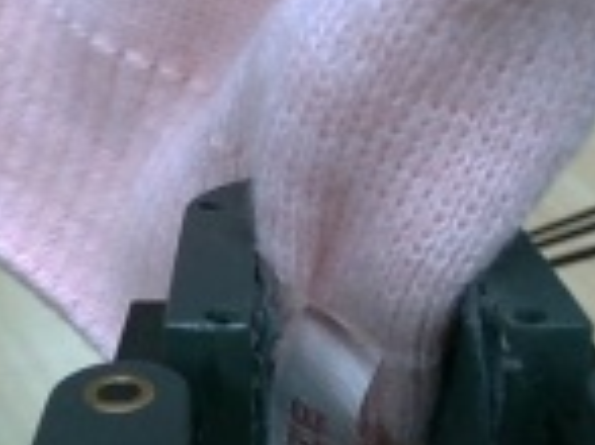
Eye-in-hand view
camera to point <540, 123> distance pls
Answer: 79 millimeters
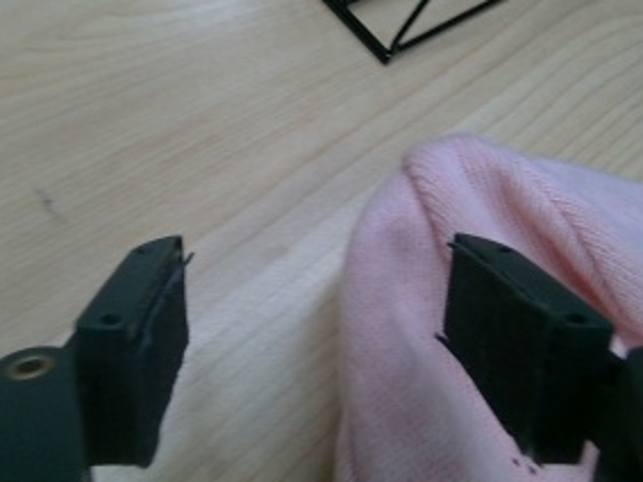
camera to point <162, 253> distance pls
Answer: 93 millimeters
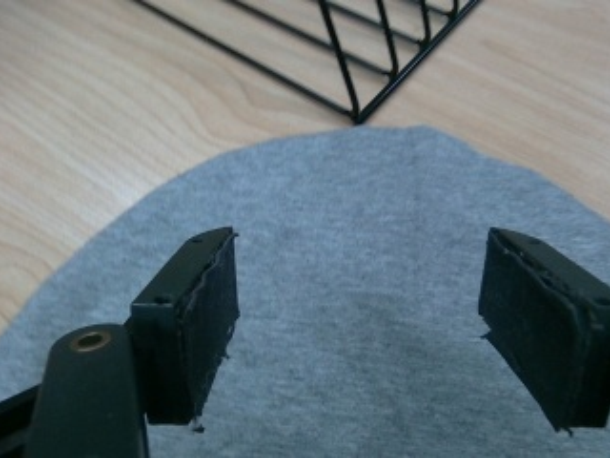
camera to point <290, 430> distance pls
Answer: 124 millimeters
